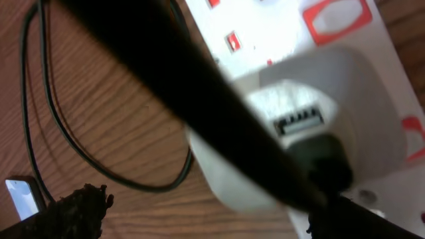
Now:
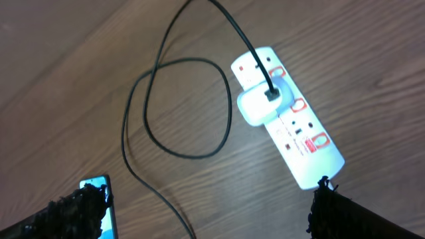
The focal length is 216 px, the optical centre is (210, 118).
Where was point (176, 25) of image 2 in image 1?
out of view
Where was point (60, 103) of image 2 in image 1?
out of view
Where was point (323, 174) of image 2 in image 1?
out of view
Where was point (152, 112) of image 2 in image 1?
[62, 91]
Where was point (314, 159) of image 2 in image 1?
out of view
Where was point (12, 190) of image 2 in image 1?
out of view
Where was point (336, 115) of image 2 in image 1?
out of view
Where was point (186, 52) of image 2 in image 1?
out of view
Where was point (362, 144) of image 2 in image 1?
out of view
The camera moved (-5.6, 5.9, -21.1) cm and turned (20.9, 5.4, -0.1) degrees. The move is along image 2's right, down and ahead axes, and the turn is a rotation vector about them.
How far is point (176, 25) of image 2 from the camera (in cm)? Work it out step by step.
Same point in image 1: out of view, so can't triangulate
Estimated depth ≈ 39.8 cm
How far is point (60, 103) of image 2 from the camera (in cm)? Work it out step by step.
Same point in image 1: out of view, so can't triangulate
Estimated depth ≈ 49.2 cm
